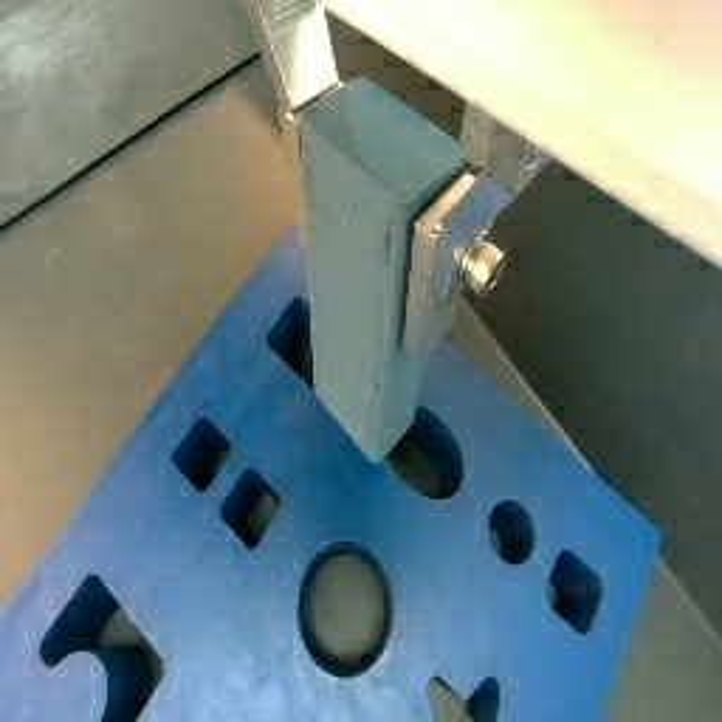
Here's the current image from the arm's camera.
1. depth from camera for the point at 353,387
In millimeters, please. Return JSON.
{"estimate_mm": 164}
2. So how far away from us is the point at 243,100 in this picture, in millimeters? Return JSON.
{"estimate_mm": 358}
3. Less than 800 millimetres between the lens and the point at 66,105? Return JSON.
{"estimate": true}
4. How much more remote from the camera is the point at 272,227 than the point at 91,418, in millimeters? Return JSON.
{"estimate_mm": 46}
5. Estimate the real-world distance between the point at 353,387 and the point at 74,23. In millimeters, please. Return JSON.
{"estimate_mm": 312}
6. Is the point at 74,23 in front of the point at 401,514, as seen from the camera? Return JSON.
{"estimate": false}
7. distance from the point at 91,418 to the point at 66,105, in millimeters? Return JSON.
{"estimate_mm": 179}
